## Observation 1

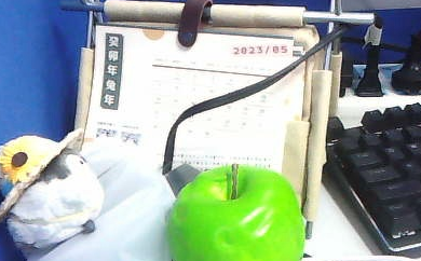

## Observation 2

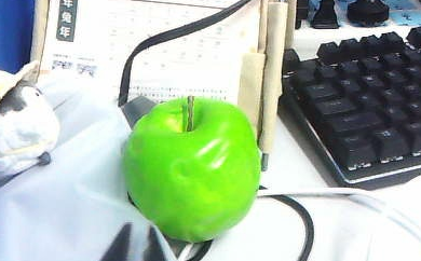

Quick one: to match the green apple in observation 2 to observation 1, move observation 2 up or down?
Down.

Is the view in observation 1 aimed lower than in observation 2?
No.

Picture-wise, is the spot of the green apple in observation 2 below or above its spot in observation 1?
Above.

